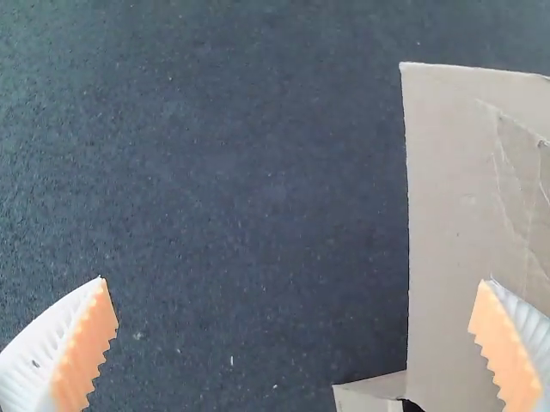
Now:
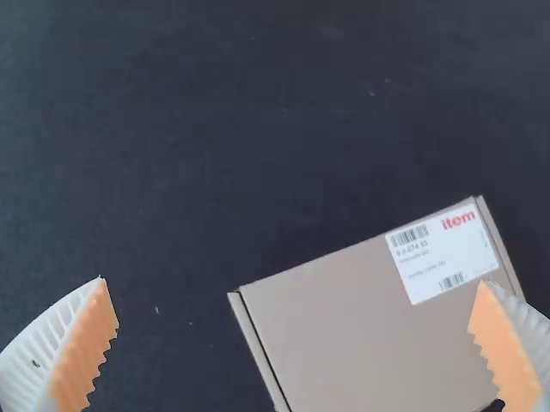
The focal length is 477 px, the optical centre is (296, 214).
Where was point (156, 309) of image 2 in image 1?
[234, 362]
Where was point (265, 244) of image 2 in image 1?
[394, 304]
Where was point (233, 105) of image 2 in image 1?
[383, 109]
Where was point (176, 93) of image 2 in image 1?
[312, 70]
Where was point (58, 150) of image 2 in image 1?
[129, 98]
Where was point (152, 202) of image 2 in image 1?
[256, 211]
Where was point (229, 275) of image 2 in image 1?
[343, 336]
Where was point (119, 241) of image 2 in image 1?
[198, 255]
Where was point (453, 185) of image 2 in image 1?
out of view
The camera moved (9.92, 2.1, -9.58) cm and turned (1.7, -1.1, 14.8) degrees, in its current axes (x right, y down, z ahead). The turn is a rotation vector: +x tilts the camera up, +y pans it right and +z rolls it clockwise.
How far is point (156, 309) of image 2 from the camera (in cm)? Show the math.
Same point in image 1: (234, 362)
Lens distortion: too large to triangulate
Depth by eye ~ 34.1 cm
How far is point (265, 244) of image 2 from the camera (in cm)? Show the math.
Same point in image 1: (394, 304)
Lens distortion: small
Without the rotation = (394, 304) rotated by (-1.7, 1.1, -14.8) degrees = (426, 289)
Parallax in x = 426 - 265 = 161 px
Pixels from centre = 426 - 296 = 130 px
Depth = (focal length * move right - pixels from centre * move ahead) / parallax = (477 * 9.92 - 130 * (-9.58)) / 161 = (4731.84 - (-1245.4)) / 161 = 5977.24 / 161 = 37.1 cm
